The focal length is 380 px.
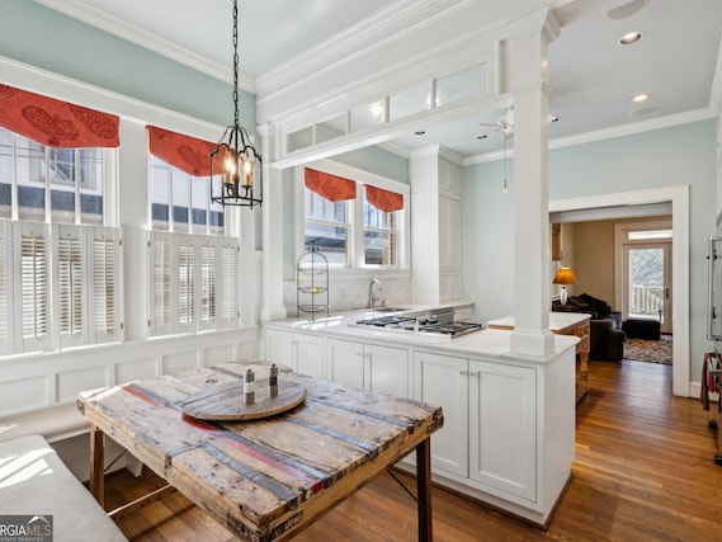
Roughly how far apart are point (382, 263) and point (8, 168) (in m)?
3.70

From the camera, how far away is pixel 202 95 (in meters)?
3.20

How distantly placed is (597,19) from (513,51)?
0.98 m

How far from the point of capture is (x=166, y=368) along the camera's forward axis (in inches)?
117

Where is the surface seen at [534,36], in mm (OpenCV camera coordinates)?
(926, -1248, 1973)

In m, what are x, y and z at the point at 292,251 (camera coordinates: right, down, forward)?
(-0.68, -0.19, 3.83)

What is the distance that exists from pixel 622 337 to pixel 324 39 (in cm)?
552

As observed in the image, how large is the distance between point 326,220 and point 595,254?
292 inches

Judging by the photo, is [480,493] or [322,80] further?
[322,80]

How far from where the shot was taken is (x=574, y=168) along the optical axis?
4623mm

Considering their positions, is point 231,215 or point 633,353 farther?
point 633,353

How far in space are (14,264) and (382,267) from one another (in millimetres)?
3579

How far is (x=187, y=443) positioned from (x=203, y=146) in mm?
2560

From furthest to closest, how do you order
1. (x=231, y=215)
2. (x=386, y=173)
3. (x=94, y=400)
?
(x=386, y=173)
(x=231, y=215)
(x=94, y=400)

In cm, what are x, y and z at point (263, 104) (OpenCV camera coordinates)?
(-89, -152, 350)

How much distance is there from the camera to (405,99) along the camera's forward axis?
341 centimetres

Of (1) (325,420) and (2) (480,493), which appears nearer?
(1) (325,420)

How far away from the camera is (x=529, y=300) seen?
79.6 inches

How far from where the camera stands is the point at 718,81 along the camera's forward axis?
313 centimetres

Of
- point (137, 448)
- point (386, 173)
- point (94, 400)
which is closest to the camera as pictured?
point (137, 448)

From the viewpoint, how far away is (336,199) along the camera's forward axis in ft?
14.1

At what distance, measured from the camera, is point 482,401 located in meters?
2.12

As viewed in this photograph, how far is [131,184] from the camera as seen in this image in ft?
9.18
